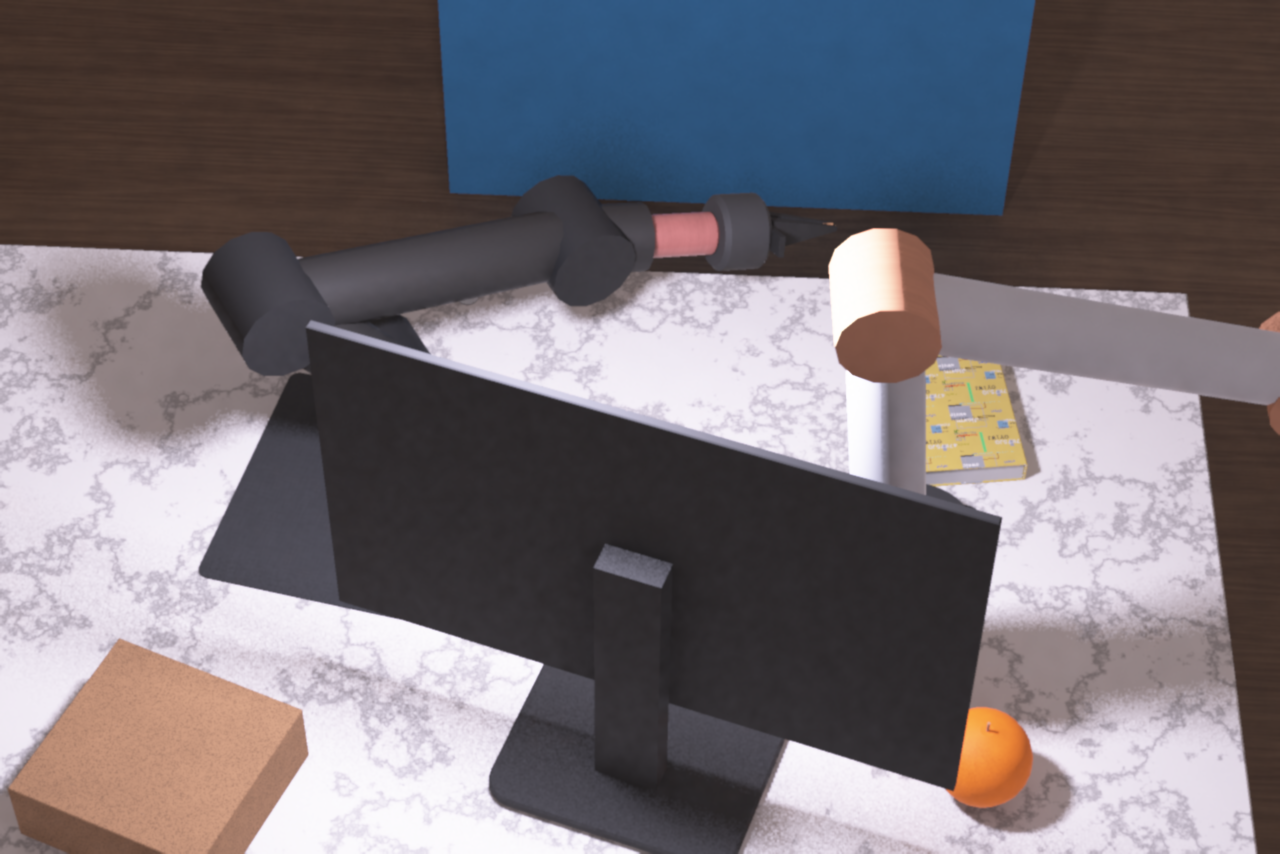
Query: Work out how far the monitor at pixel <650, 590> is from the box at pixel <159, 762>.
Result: 0.45 metres
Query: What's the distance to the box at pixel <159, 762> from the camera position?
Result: 2.13 metres
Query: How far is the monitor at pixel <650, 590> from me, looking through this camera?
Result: 1.99 metres
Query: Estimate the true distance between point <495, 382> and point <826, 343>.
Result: 0.69 metres
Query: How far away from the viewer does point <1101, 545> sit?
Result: 2.38 metres
